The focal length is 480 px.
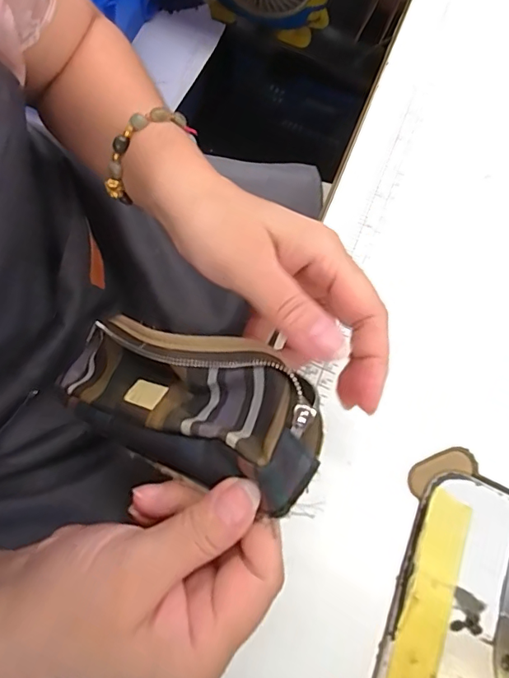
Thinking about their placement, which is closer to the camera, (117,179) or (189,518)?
(189,518)

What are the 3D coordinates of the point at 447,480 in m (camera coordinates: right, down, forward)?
(0.110, 0.071, 0.322)

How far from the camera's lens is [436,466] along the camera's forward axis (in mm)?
322

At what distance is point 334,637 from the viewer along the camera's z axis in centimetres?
30.9

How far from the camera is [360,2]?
2.829 ft

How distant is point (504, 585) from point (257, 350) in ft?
0.646

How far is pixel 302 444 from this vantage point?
236 millimetres

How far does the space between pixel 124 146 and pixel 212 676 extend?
0.255 metres

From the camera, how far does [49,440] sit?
1.457ft

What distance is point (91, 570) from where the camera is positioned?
21.8cm

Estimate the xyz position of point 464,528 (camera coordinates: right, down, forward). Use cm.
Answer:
(11.6, 9.5, 32.1)

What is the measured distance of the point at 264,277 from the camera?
0.220 metres

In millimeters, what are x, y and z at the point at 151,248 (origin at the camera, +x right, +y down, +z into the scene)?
(-101, -94, 441)

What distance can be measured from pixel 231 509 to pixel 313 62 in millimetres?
901

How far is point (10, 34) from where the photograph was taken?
0.644 ft

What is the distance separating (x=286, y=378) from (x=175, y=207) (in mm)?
100

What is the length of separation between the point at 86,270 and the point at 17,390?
105 mm

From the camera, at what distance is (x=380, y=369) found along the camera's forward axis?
0.773 ft
